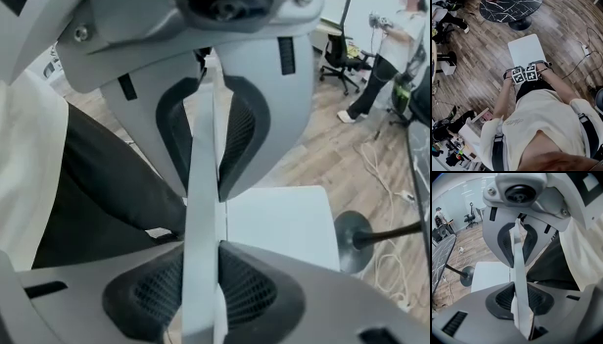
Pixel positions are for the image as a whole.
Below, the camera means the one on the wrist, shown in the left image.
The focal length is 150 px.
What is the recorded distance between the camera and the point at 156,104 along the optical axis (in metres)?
0.079

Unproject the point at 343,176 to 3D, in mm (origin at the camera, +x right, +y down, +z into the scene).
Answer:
(1019, 38, 979)

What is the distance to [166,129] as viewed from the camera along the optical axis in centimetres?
9.1

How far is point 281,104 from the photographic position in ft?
0.260

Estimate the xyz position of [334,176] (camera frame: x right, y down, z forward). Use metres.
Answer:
(0.933, 0.030, 0.991)

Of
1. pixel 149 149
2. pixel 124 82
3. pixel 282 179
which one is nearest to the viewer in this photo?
pixel 124 82

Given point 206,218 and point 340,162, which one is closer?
point 206,218

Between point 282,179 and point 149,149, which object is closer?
point 149,149

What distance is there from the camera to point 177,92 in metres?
0.078

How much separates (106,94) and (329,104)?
2018 mm

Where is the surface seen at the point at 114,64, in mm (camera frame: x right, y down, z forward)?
(-58, -64, 64)

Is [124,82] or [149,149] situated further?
[149,149]

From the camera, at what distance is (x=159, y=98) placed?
0.253 ft

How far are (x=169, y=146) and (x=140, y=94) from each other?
0.038 metres

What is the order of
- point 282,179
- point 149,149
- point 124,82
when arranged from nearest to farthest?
point 124,82
point 149,149
point 282,179

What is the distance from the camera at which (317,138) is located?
1.152 m

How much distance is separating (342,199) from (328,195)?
0.125m

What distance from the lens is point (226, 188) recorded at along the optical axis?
0.391 ft

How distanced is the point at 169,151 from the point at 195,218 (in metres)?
0.048

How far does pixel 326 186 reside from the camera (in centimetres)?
95.7

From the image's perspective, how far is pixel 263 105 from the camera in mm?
81

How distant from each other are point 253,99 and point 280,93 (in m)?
0.016

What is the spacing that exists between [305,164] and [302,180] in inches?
5.89
